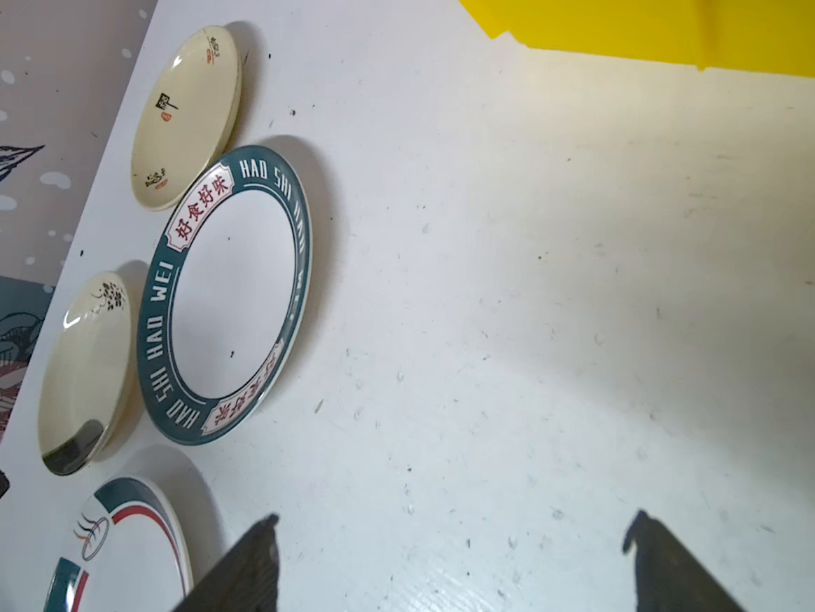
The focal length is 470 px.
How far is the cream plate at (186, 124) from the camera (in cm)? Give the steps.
Real span ≈ 15.1 cm
Opposite edges: (142, 204), (231, 38)
Span in the image = √((231 - 142)² + (204 - 38)²) = 188 px
Depth = focal length × real span / span in the image = 470 × 15.1 / 188 = 37.8 cm
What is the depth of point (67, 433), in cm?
39.6
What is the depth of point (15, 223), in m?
0.52
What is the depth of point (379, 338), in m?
0.24
